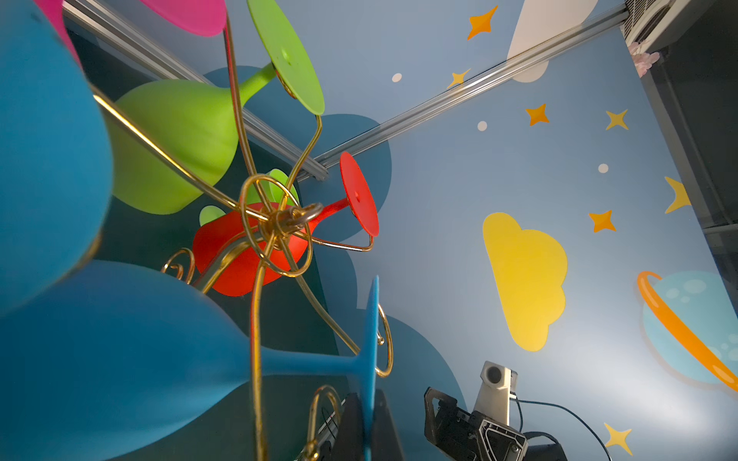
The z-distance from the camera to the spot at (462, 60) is 0.63 metres.
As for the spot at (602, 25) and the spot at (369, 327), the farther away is the spot at (602, 25).
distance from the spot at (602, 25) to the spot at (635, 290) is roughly 0.59 metres
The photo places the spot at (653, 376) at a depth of 0.60 metres.
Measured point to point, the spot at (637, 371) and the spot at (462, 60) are 0.81 metres apart.
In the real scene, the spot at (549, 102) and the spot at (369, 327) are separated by 0.84 metres, point to point.
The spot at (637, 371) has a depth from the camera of 0.61 metres.
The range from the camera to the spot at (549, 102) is 0.67 metres.
